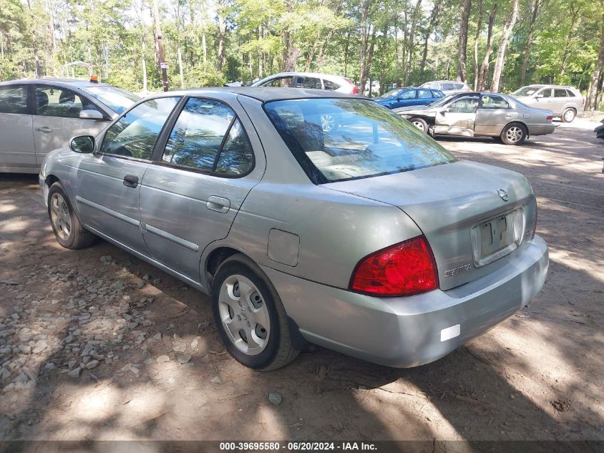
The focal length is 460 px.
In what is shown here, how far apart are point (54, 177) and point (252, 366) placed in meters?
3.29

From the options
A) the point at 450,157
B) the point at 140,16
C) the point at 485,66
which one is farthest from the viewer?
the point at 140,16

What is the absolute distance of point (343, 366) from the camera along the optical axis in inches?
114

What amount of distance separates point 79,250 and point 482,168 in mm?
3887

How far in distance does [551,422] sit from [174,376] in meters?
2.11

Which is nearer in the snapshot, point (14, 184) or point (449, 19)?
point (14, 184)

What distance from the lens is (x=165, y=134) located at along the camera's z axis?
3.40 m

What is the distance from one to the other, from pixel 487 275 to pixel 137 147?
2724 mm

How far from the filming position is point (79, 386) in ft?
8.82

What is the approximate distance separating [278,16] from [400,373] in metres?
24.8

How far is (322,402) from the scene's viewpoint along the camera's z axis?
8.44 feet

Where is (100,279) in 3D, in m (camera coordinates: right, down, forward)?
(-1.78, 0.47, 4.09)

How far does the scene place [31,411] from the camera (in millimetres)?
2471

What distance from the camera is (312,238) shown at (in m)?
2.26

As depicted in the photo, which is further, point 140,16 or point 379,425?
point 140,16

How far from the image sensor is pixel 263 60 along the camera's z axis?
176 ft

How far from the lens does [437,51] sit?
69.0 meters

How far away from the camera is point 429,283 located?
2166 millimetres

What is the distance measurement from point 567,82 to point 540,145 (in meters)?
31.0

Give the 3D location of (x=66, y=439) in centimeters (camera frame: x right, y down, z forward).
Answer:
(-116, 105, 228)

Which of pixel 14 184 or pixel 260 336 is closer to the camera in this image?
pixel 260 336

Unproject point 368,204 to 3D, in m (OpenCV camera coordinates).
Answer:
(0.31, -0.10, 2.17)

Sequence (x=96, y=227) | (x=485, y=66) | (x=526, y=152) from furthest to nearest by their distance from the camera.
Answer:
(x=485, y=66)
(x=526, y=152)
(x=96, y=227)
